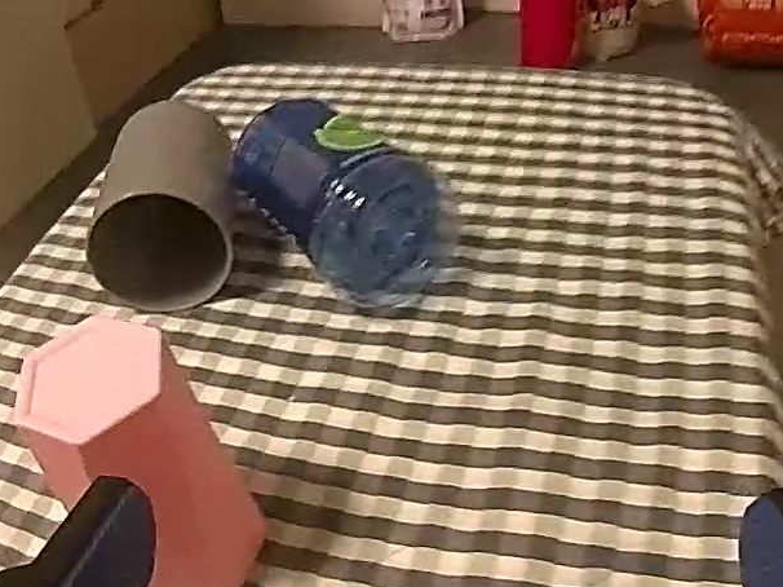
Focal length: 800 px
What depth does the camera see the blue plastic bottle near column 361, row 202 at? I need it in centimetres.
Looking through the camera, the blue plastic bottle near column 361, row 202 is about 34.2 centimetres away.

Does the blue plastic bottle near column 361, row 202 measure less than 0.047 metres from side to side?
No

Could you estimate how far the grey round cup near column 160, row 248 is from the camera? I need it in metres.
From the viewpoint of this photo, the grey round cup near column 160, row 248 is 0.404 metres away.

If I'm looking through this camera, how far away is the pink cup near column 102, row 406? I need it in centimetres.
The z-distance from the camera to the pink cup near column 102, row 406 is 20.8 centimetres.

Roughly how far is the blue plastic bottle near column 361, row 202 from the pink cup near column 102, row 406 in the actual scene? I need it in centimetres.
The distance separating the blue plastic bottle near column 361, row 202 and the pink cup near column 102, row 406 is roughly 16.1 centimetres.

